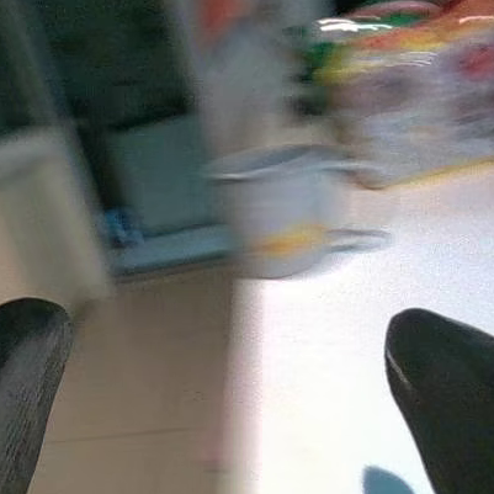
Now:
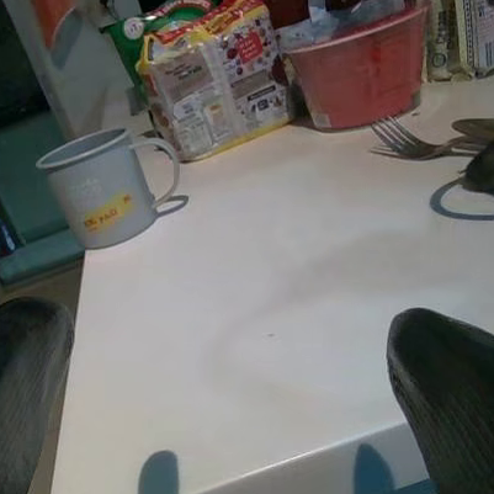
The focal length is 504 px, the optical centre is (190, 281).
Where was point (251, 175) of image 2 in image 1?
[465, 219]
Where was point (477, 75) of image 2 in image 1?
out of view
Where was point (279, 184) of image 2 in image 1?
out of view
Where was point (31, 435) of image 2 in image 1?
on the gripper
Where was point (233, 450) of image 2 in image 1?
out of view
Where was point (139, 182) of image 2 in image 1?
[328, 210]
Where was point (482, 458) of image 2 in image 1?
on the gripper
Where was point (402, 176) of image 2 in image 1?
out of view
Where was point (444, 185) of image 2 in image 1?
out of view
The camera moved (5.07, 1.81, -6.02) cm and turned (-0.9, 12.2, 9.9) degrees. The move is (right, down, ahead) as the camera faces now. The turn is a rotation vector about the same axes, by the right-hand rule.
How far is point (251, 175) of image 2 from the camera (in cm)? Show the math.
In image 1: (465, 219)
Lens distortion: small
Corrected for the turn = (465, 219) rotated by (0.9, -12.2, -9.9) degrees = (326, 183)
Parallax in x = 326 − 251 = 75 px
Pixels from centre = 326 − 190 = 136 px
Depth = (focal length × move right − pixels from centre × move ahead) / parallax = (504 × 5.07 − 136 × (-6.02)) / 75 = (2555.28 − (-818.72)) / 75 = 3374 / 75 = 45.0 cm
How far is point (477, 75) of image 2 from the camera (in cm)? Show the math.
In image 1: out of view, so can't triangulate
Depth by eye ≈ 46.7 cm
